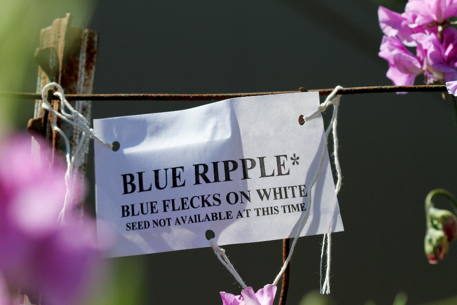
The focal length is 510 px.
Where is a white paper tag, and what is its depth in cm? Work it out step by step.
Location: (212, 174)
Opposite edges: (97, 191), (327, 160)
Span in the image = √((327 − 97)² + (191 − 160)²) = 232 px
Actual span ≈ 10.8 cm
Distance = focal length × actual span / span in the image = 510 × 10.8 / 232 = 23.7 cm
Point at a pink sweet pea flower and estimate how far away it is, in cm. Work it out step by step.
Location: (400, 61)
Opposite edges: (384, 36), (413, 83)
Span in the image = √((413 − 384)² + (83 − 36)²) = 55 px
Actual span ≈ 2.9 cm
Distance = focal length × actual span / span in the image = 510 × 2.9 / 55 = 26.9 cm
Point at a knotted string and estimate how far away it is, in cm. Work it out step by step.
Location: (305, 217)
Opposite edges: (273, 283), (341, 87)
Span in the image = √((341 − 273)² + (283 − 87)²) = 207 px
Actual span ≈ 9.5 cm
Distance = focal length × actual span / span in the image = 510 × 9.5 / 207 = 23.4 cm
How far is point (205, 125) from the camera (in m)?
0.241
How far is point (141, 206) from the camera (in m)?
0.237
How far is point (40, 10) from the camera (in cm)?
11.4
